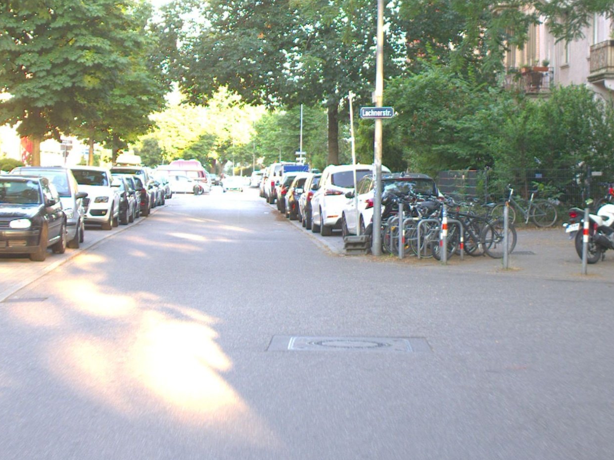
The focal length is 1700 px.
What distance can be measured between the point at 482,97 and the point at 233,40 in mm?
10326

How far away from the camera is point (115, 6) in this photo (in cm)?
4596

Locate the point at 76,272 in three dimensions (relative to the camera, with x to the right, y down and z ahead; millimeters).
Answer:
(-3379, 619, 24818)

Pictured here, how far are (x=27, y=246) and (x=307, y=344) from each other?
14712 mm

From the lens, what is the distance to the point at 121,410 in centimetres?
1012

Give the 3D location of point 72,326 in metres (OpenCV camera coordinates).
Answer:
(-2.15, 0.88, 15.50)

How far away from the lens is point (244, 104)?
55.8 m

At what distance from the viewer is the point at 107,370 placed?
12010mm

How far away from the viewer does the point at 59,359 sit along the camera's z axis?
1264 centimetres

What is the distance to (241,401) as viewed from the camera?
10.6m

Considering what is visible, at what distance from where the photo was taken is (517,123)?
4306 cm

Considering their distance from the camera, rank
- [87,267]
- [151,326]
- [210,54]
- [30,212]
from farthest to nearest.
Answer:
[210,54], [30,212], [87,267], [151,326]

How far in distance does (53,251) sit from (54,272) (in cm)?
362

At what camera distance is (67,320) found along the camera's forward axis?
1614 centimetres

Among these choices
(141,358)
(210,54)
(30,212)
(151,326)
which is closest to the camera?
(141,358)

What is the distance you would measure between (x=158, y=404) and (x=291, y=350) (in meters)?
3.10

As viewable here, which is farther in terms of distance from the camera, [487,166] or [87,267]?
[487,166]

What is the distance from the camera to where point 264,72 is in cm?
6024

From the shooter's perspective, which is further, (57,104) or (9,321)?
(57,104)

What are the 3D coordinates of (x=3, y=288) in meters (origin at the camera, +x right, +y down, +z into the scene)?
(-3.88, 0.75, 21.59)

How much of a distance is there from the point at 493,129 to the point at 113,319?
3238 cm

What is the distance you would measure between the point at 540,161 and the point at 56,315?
27.4 m

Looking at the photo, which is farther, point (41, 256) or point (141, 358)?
point (41, 256)
